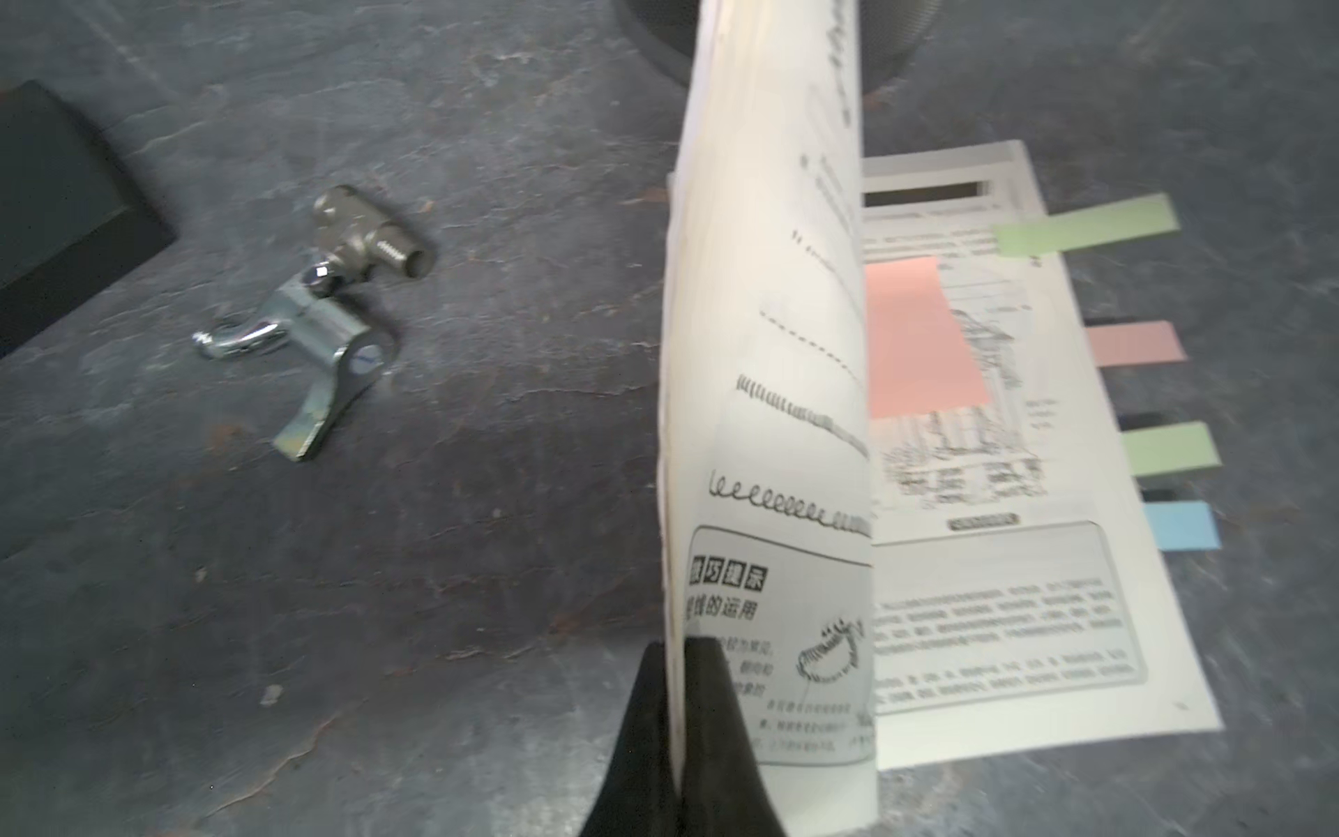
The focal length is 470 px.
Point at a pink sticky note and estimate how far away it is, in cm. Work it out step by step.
Position in the image: (923, 364)
Edges: (910, 259), (930, 412)
Size in pixels = √((930 − 910)² + (412 − 259)²) = 154 px
True size ≈ 7.4 cm
Depth = focal length × true size ÷ size in pixels = 470 × 7.4 ÷ 154 = 22.6 cm
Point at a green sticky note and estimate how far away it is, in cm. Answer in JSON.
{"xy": [1169, 448], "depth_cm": 21.9}
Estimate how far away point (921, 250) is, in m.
0.240
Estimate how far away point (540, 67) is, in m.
0.278
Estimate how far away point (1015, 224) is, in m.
0.243
